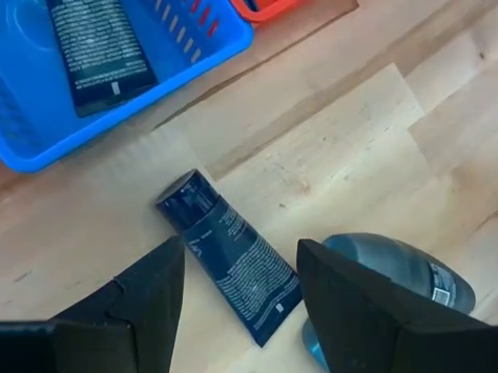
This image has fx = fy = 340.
- Confirm or deny: the dark blue flat tube is wider than 6 centimeters. Answer yes or no.
- No
- I want to know how far the dark blue flat tube is from the camera. Roughly is fine. Tell me briefly.
- Approximately 17 centimeters.
